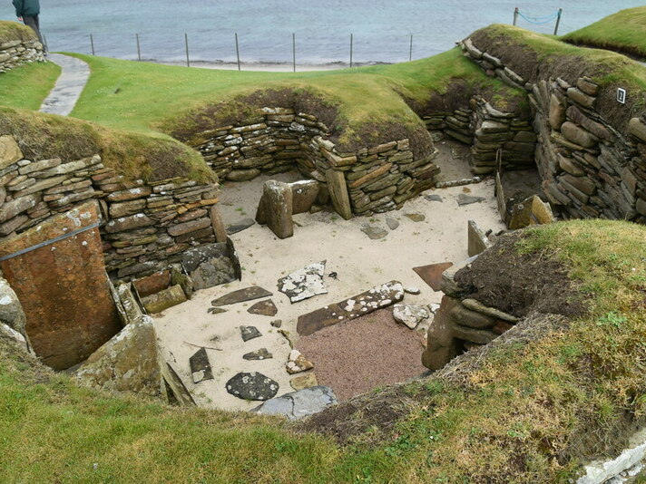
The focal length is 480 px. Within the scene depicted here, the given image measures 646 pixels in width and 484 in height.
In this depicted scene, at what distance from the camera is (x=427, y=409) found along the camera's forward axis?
406 centimetres

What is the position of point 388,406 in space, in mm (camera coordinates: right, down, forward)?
(576, 1439, 4212)

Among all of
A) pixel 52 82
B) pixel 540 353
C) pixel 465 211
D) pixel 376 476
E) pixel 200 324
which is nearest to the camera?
pixel 376 476

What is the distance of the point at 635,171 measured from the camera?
903 centimetres

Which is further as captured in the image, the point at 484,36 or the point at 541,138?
the point at 484,36

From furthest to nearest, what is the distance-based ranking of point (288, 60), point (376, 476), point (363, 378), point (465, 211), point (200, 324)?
point (288, 60) > point (465, 211) > point (200, 324) > point (363, 378) > point (376, 476)

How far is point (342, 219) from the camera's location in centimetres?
1295

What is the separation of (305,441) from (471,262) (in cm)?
335

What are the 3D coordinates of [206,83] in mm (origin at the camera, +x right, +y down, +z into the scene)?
(-3840, -5222, 16013)

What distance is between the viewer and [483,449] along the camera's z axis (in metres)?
3.61

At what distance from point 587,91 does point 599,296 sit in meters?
7.73

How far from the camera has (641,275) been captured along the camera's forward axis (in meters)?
4.97

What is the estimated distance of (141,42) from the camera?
42748 millimetres

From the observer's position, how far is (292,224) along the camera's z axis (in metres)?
12.3

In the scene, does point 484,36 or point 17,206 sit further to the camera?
point 484,36

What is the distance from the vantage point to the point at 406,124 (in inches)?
531

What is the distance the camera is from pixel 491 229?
39.5 feet

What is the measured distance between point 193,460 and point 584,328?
12.0 feet

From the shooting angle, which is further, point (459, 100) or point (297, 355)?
point (459, 100)

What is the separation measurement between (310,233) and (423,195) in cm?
391

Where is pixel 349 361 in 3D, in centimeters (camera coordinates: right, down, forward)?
(46, 203, 823)

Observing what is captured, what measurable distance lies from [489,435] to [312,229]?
30.0ft

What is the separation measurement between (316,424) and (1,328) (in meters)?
3.44
